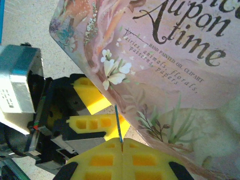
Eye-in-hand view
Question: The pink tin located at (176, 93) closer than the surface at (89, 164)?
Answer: no

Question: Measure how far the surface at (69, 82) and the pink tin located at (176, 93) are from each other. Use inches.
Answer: around 4.9 in

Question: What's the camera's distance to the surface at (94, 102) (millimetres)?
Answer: around 189 mm

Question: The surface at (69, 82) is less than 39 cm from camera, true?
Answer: yes

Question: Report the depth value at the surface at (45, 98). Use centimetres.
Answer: around 15.8 cm

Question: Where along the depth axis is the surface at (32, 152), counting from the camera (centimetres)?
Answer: around 12.8 cm

